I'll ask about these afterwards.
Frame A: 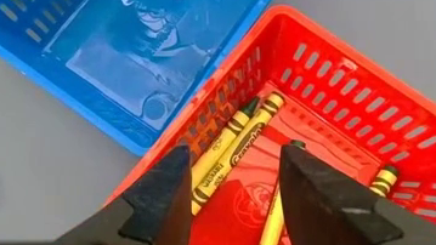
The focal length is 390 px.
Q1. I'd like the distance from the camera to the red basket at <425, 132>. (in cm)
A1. 17.7 cm

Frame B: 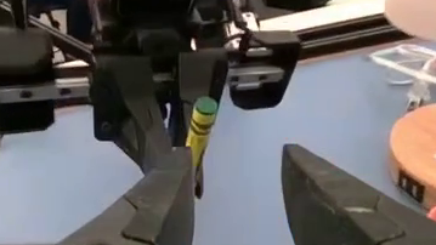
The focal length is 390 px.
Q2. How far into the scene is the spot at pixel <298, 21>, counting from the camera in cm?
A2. 74.2 cm

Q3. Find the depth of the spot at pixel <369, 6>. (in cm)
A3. 73.8 cm

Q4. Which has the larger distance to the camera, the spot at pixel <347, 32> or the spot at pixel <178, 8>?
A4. the spot at pixel <347, 32>

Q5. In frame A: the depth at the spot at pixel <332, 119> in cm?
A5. 21.5 cm

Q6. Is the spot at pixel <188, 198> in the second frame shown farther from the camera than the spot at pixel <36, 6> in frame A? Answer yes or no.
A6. no

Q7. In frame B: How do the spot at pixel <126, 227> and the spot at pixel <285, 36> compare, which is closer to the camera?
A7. the spot at pixel <126, 227>

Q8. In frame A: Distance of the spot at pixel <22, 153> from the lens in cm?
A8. 21.5 cm

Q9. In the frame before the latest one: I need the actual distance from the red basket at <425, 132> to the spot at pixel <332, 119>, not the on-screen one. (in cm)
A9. 4.9 cm

